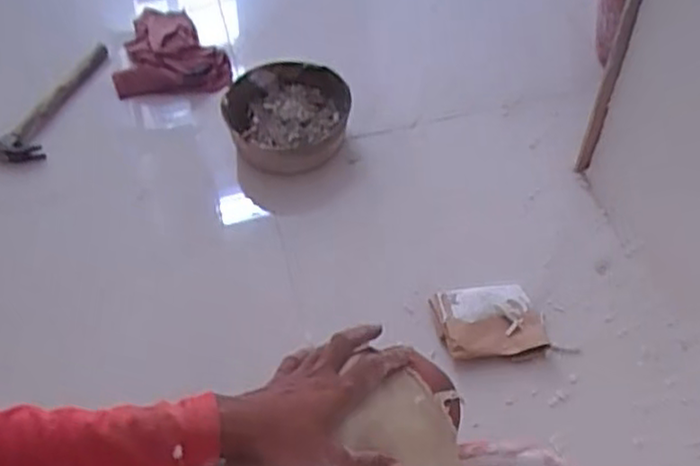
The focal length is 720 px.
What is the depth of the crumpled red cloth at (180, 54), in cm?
125.5
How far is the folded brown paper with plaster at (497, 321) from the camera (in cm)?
90.1
